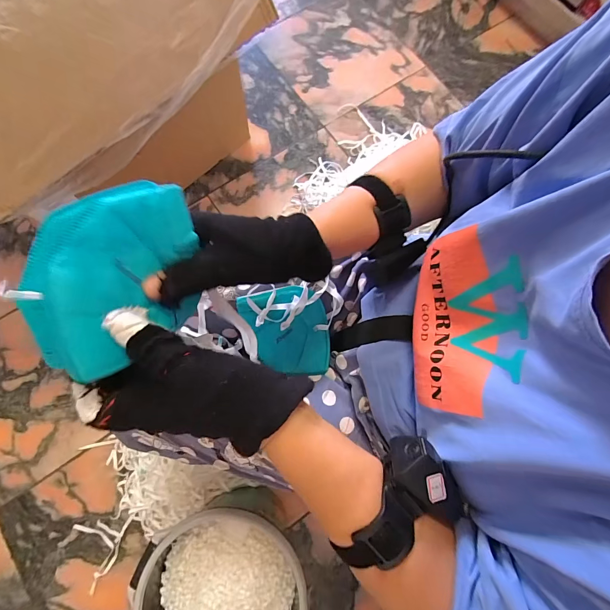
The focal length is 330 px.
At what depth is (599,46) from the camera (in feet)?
0.658

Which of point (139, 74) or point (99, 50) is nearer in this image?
point (99, 50)

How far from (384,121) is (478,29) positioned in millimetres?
534

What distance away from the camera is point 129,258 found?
0.227 meters

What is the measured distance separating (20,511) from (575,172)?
110.0 cm

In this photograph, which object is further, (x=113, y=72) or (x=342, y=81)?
(x=342, y=81)

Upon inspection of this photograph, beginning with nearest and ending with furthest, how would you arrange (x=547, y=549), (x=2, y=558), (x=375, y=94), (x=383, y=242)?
(x=547, y=549)
(x=383, y=242)
(x=2, y=558)
(x=375, y=94)

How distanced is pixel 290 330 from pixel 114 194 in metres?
0.245

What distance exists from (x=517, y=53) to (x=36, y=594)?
1968mm

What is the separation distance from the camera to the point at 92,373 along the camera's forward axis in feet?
0.687

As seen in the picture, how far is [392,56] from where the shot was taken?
1079mm

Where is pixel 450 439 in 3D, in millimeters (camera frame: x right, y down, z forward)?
(114, 105, 267)

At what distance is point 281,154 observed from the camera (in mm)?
968

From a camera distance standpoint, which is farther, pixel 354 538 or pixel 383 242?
pixel 383 242

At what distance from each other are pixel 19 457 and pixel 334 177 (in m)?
1.047

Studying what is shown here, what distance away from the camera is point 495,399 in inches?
9.15

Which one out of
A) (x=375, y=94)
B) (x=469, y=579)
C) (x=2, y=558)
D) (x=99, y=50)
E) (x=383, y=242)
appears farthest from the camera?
(x=375, y=94)

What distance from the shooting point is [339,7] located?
110.9cm

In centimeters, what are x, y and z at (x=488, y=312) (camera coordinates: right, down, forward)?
(14.3, 0.5, 26.5)

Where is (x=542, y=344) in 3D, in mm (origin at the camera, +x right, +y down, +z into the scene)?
(151, 25, 216)

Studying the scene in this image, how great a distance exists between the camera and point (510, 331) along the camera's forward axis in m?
0.251

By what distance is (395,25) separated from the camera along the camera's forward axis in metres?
1.113

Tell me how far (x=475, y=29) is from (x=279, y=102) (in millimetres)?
749
